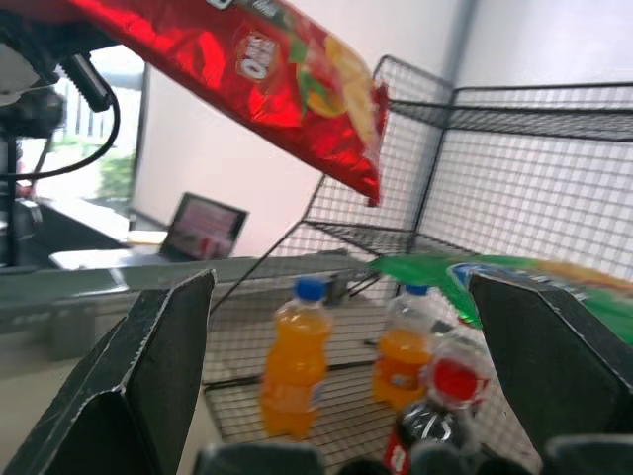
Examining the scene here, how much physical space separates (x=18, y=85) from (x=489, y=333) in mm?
231

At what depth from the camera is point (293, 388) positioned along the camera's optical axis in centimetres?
35.4

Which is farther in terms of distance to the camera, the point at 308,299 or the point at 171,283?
the point at 308,299

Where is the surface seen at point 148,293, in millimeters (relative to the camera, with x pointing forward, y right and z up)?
(78, -32, -11)

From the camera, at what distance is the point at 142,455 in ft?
0.207

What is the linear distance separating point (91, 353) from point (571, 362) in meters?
0.082

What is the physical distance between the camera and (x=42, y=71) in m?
0.190

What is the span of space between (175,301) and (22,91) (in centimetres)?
18.3

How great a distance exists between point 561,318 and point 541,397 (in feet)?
0.054

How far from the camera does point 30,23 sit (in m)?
0.178

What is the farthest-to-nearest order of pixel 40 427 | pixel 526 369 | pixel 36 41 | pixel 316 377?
pixel 316 377, pixel 36 41, pixel 526 369, pixel 40 427

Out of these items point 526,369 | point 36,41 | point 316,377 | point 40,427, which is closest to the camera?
point 40,427

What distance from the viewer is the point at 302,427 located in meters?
0.366

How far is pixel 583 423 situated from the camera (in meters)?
0.065

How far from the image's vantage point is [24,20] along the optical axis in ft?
0.579

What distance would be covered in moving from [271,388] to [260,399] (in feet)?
0.094

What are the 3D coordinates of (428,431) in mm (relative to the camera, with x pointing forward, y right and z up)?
(261, 80, -132)

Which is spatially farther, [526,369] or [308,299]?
[308,299]

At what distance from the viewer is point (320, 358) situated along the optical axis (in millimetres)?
360

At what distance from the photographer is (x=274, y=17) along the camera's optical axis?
0.655 feet

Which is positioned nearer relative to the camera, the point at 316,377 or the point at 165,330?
the point at 165,330

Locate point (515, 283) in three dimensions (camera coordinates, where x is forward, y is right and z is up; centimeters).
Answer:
(8.5, 4.5, -1.0)
